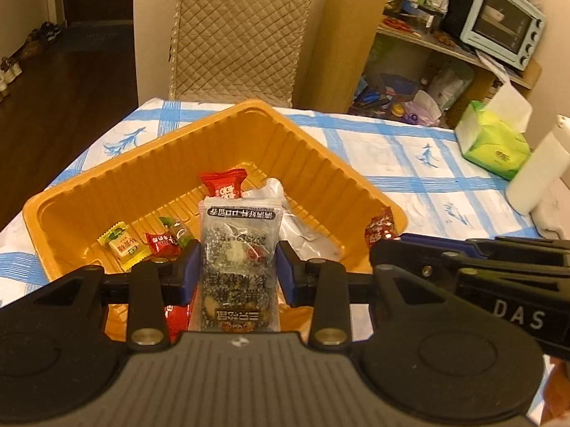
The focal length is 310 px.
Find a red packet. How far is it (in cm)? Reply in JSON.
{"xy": [224, 184], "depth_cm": 30.4}
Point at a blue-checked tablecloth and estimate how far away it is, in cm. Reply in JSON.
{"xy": [394, 157], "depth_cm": 42.4}
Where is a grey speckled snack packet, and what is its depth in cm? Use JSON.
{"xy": [237, 241], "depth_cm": 14.9}
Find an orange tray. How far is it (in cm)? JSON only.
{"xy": [147, 174], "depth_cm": 28.3}
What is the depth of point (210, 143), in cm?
32.2
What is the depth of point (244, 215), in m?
0.155
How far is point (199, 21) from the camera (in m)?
0.892
